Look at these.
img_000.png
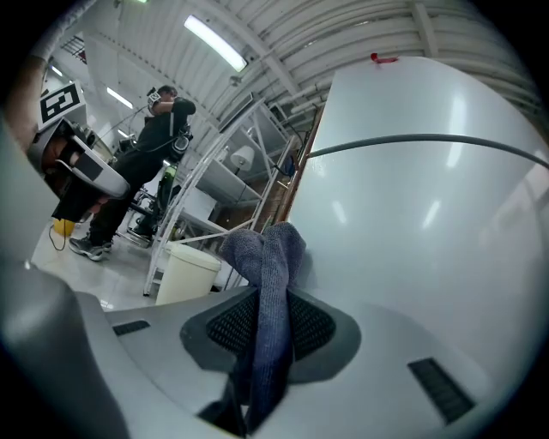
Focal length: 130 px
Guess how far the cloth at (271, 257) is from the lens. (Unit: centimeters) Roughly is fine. It's 10 cm away.
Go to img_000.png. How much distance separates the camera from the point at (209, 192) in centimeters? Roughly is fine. I'd say 146 cm.
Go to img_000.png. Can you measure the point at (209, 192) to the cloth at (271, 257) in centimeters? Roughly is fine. Close to 161 cm.
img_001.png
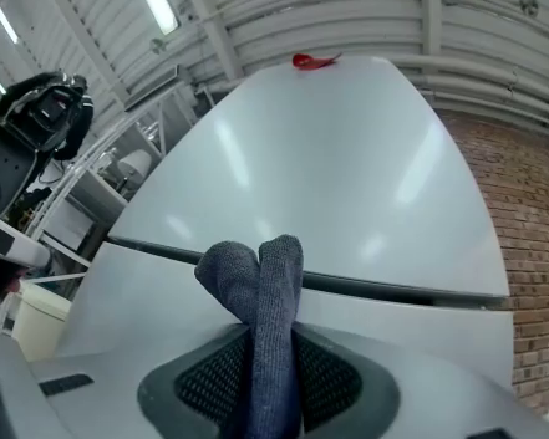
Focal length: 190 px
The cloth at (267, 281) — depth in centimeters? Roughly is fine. It's 10 cm away.
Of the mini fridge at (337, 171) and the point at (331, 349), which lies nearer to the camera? The point at (331, 349) is closer.
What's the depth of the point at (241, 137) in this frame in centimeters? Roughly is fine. Estimated at 31 cm.
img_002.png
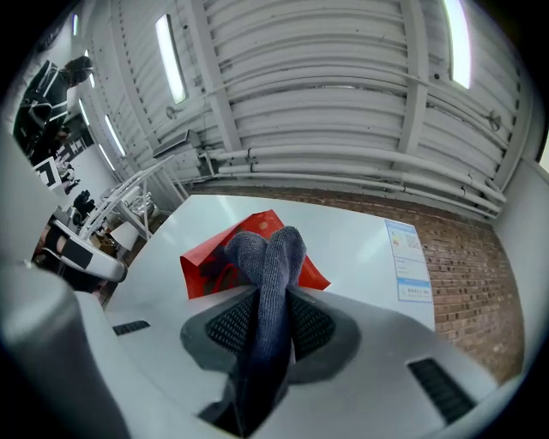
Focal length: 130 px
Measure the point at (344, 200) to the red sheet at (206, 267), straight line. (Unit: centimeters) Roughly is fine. About 123 cm apart.
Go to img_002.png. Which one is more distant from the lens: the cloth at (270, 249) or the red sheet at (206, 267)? The red sheet is more distant.
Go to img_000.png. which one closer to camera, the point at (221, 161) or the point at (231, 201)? The point at (221, 161), by the look of it.
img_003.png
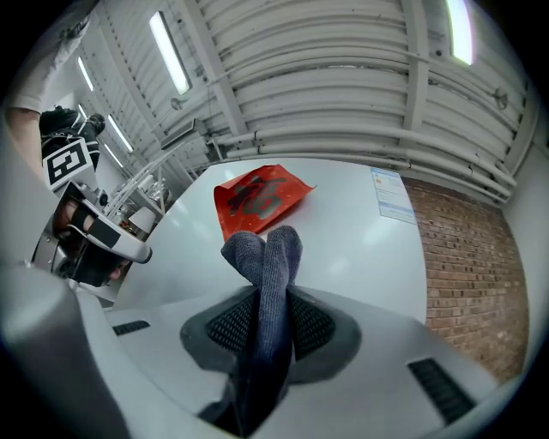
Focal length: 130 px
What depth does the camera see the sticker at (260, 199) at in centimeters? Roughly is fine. About 20 cm.
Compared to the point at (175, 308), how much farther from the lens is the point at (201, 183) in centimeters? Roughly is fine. Roughly 19 cm farther from the camera.
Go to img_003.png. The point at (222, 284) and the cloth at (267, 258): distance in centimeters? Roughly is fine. Roughly 8 cm in a straight line.
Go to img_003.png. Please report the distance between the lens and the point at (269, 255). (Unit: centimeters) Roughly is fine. Somewhere near 10 cm.
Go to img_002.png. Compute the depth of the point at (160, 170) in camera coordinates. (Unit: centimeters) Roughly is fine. Estimated at 83 cm.
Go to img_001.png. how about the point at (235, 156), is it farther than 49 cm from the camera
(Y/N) N
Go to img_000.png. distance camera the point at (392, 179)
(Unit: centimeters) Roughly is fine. About 10 cm from the camera.
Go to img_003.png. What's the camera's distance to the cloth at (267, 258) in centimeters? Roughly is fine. The depth is 10 cm.
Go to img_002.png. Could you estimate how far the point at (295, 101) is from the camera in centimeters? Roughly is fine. Estimated at 101 cm.
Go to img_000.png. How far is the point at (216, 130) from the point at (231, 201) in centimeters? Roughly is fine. About 223 cm.
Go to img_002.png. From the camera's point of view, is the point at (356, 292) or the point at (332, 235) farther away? The point at (332, 235) sits farther back.
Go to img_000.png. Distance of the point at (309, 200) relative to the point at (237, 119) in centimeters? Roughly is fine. They're about 282 cm apart.
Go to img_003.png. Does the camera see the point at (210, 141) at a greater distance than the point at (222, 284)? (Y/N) Y
